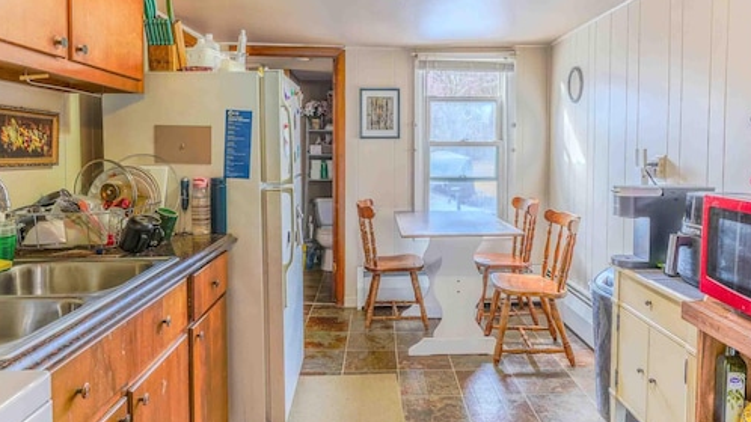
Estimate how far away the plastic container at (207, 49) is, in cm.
214.8
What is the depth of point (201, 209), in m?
1.973
